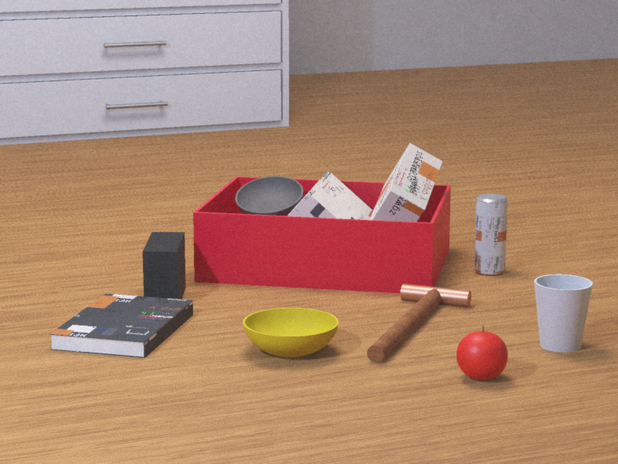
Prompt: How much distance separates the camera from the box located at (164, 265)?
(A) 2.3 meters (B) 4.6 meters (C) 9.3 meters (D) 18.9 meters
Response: A

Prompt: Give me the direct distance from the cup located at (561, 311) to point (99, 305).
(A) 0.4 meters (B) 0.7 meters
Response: B

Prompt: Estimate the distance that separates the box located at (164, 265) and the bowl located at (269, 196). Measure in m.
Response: 0.4 meters.

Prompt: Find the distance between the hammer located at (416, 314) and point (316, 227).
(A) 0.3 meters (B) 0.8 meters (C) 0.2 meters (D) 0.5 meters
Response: A

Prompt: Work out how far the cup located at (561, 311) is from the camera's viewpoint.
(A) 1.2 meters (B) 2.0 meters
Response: B

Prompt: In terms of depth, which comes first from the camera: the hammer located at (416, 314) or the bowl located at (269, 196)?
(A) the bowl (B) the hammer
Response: B

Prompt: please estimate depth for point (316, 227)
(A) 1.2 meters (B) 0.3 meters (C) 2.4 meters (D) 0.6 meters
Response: C

